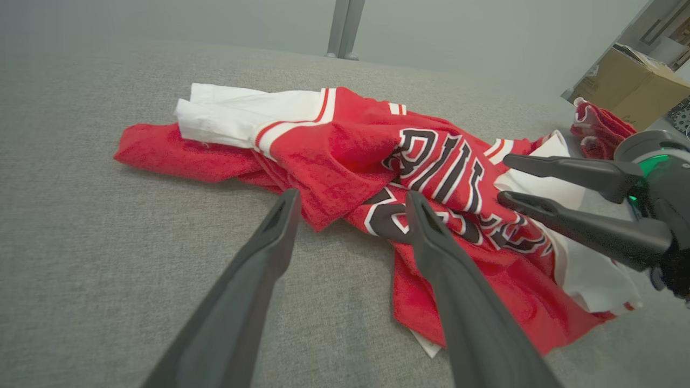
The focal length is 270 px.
Behind the metal post at (339, 25), at a greater camera distance, sits the cardboard box at (630, 87), by 25 centimetres.
The garment at (334, 157) lies at roughly 15 centimetres from the camera.
Comparing point (200, 131) and point (100, 369), the smaller distance from the camera belongs to point (100, 369).
Measured from the camera, point (440, 87) is 35 centimetres away.
From where the picture was taken, point (390, 332) is about 14 centimetres away.
The range from the camera to point (292, 149) is 14 centimetres.
The actual distance between point (390, 332) and the metal post at (339, 25) is close to 60 centimetres.
